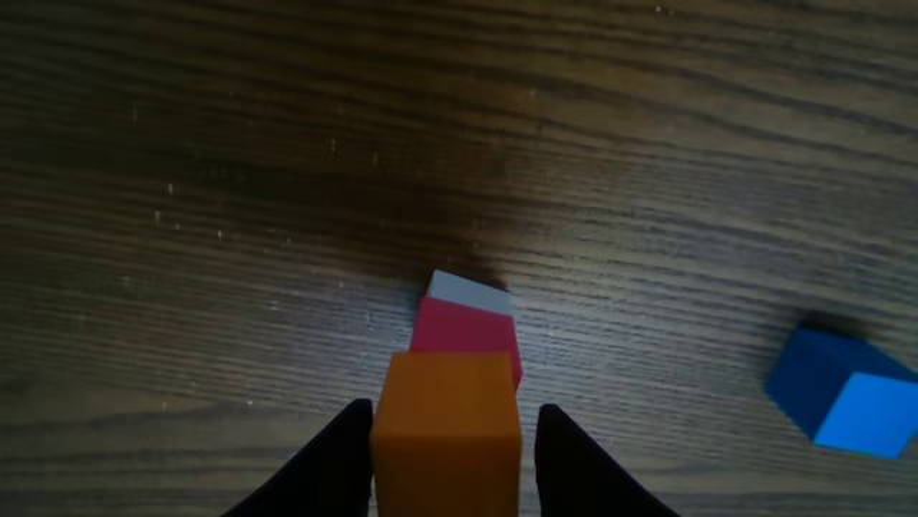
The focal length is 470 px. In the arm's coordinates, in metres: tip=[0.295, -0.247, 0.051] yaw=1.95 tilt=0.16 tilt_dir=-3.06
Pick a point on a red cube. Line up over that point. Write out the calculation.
Red cube: at (465, 331)
Going straight down, the gripper lands at: (449, 432)
Offset right in the image ~ 0.004 m
Offset up in the image ~ 0.010 m
Image right, in the arm's axes = (cos(yaw), sin(yaw)) = (cos(1.95), sin(1.95)) = (-0.370, 0.929)
Image up, in the arm's axes = (-sin(yaw), cos(yaw)) = (-0.929, -0.370)
Move = offset right * image right + offset up * image up = 0.004 * (-0.370, 0.929) + 0.010 * (-0.929, -0.370) = (-0.011, 0.000) m
Goal = tip + move = (0.295, -0.247) + (-0.011, 0.000) = (0.284, -0.247) m
Length of the move = sqrt((-0.011)**2 + 0.000**2) = 0.011 m
Lined up to begin with (within 0.02 m)? 0.011 < 0.02, so yes
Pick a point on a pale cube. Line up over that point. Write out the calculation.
Pale cube: at (471, 292)
Going straight down, the gripper lands at: (449, 432)
Offset right in the image ~ 0.006 m
Offset up in the image ~ 0.010 m
Image right, in the arm's axes = (cos(yaw), sin(yaw)) = (cos(1.95), sin(1.95)) = (-0.370, 0.929)
Image up, in the arm's axes = (-sin(yaw), cos(yaw)) = (-0.929, -0.370)
Move = offset right * image right + offset up * image up = 0.006 * (-0.370, 0.929) + 0.010 * (-0.929, -0.370) = (-0.012, 0.002) m
Goal = tip + move = (0.295, -0.247) + (-0.012, 0.002) = (0.283, -0.245) m
Length of the move = sqrt((-0.012)**2 + 0.002**2) = 0.012 m
Lined up to begin with (within 0.02 m)? 0.012 < 0.02, so yes
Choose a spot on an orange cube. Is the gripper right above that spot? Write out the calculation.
Orange cube: at (445, 438)
Going straight down, the gripper lands at: (449, 432)
Offset right in the image ~ -0.001 m
Offset up in the image ~ 0.012 m
Image right, in the arm's axes = (cos(yaw), sin(yaw)) = (cos(1.95), sin(1.95)) = (-0.370, 0.929)
Image up, in the arm's axes = (-sin(yaw), cos(yaw)) = (-0.929, -0.370)
Move = offset right * image right + offset up * image up = -0.001 * (-0.370, 0.929) + 0.012 * (-0.929, -0.370) = (-0.011, -0.005) m
Goal = tip + move = (0.295, -0.247) + (-0.011, -0.005) = (0.284, -0.252) m
Length of the move = sqrt((-0.011)**2 + (-0.005)**2) = 0.012 m
Lined up (within 0.02 m)? 0.012 < 0.02, so yes
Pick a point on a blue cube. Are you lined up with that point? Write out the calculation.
Blue cube: at (844, 391)
Going straight down, the gripper lands at: (449, 432)
Offset right in the image ~ 0.112 m
Offset up in the image ~ -0.013 m, ignoring height (the point only appears above the landing spot because of the viewpoint)
Image right, in the arm's axes = (cos(yaw), sin(yaw)) = (cos(1.95), sin(1.95)) = (-0.370, 0.929)
Image up, in the arm's axes = (-sin(yaw), cos(yaw)) = (-0.929, -0.370)
Move = offset right * image right + offset up * image up = 0.112 * (-0.370, 0.929) + (-0.013) * (-0.929, -0.370) = (-0.029, 0.109) m
Goal = tip + move = (0.295, -0.247) + (-0.029, 0.109) = (0.266, -0.138) m
Length of the move = sqrt((-0.029)**2 + 0.109**2) = 0.113 m
Lined up (within 0.02 m)? 0.113 >= 0.02, so no
